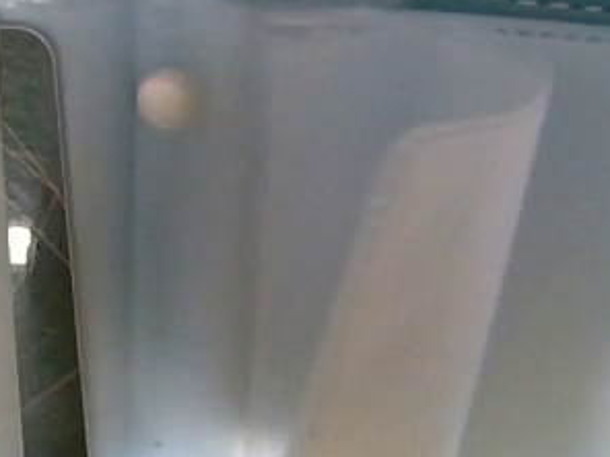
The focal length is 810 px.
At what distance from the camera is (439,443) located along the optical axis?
0.102m

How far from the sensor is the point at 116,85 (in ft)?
0.269

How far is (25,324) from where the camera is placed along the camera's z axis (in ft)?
0.304

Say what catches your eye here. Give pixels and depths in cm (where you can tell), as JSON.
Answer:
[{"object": "black card", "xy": [40, 268], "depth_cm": 9.0}, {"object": "loose clear sleeve leaf", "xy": [407, 330]}]

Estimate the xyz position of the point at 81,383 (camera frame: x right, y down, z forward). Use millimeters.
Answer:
(-27, 19, 96)

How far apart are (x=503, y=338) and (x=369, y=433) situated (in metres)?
0.020

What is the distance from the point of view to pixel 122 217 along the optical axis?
0.088 metres

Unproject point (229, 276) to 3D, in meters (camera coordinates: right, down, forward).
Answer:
(-0.009, 0.005, 0.091)

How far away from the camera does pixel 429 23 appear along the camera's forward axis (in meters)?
0.081

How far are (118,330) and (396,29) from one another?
0.150 ft

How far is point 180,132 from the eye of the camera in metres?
0.085

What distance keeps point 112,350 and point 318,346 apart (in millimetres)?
24

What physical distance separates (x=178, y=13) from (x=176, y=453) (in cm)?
5.4

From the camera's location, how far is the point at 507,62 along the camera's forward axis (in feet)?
0.273

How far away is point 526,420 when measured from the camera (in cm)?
10.2
